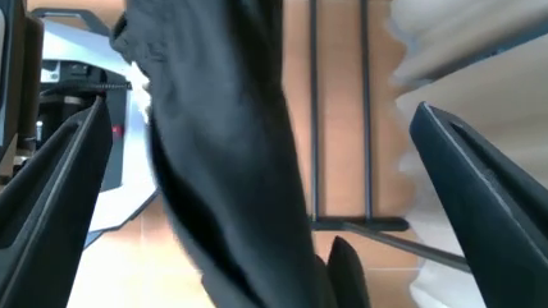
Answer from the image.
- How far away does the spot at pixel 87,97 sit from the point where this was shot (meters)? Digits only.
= 0.964
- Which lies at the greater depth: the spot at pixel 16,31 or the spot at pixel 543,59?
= spot at pixel 543,59
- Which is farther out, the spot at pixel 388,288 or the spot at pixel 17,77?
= spot at pixel 388,288
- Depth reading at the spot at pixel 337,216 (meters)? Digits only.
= 1.220
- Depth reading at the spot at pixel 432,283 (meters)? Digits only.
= 1.189
